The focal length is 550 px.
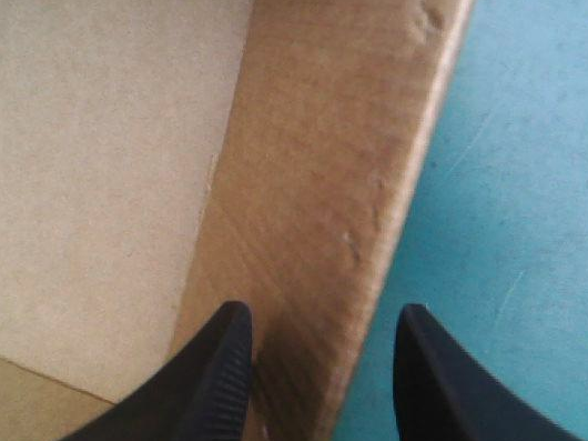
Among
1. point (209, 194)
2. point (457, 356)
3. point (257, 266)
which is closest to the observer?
point (457, 356)

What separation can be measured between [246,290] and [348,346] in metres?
0.05

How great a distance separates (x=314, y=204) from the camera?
0.409ft

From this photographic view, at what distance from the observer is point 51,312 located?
0.755 ft

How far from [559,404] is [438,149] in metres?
0.10

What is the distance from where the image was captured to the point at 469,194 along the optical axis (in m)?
0.19

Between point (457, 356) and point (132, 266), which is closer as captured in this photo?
point (457, 356)

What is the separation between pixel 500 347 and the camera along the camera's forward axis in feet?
0.64

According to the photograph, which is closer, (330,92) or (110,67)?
(330,92)

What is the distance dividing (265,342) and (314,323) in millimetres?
24

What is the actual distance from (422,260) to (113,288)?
12.0 cm

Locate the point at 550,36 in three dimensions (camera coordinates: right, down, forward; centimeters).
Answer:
(8.4, -6.0, 17.4)

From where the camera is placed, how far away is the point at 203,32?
19.7 centimetres

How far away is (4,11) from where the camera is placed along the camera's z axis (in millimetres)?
212

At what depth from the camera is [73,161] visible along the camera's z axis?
0.711ft

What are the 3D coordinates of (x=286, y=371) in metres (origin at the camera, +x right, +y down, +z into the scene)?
(-0.002, 0.034, 0.124)

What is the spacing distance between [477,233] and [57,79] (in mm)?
167

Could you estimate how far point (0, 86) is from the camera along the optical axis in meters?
0.22

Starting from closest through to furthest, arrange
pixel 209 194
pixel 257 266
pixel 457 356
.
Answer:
pixel 457 356 < pixel 257 266 < pixel 209 194

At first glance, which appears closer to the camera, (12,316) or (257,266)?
(257,266)

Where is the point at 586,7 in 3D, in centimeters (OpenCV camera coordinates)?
(9.4, -6.8, 17.1)

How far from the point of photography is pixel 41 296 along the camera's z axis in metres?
0.23

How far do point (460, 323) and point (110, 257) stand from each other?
13.6cm
